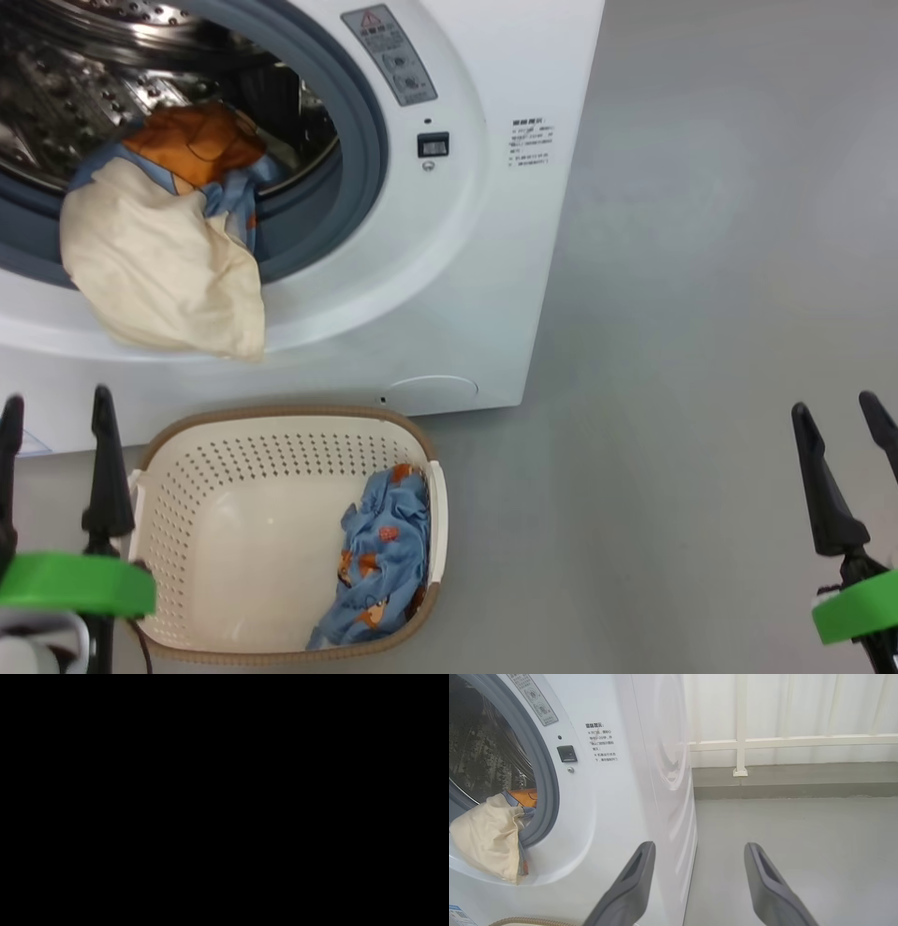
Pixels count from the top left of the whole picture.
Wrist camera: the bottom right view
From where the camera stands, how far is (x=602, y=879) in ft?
1.407

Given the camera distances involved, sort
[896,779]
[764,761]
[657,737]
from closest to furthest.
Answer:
[657,737]
[896,779]
[764,761]

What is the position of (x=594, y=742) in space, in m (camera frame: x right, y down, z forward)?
(-0.097, -0.070, 0.315)

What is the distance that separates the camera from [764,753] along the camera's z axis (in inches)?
52.17

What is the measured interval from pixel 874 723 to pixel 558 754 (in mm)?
1322

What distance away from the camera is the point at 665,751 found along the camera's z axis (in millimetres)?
459

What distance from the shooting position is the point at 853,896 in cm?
58.3

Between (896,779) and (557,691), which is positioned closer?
(557,691)

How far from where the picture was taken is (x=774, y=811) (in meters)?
1.037

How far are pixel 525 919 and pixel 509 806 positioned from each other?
0.793 feet

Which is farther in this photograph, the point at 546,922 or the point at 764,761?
the point at 764,761

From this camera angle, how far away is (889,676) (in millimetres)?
961

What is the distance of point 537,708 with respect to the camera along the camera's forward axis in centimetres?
33.0

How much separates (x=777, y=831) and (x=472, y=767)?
92.7 cm

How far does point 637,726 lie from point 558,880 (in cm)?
32.2

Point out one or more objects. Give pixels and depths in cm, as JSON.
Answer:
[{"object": "white railing", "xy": [819, 739], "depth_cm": 113.8}]

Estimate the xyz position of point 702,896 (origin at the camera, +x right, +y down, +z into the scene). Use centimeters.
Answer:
(8.3, 28.1, 66.3)

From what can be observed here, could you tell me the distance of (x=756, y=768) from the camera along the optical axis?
135.4 centimetres
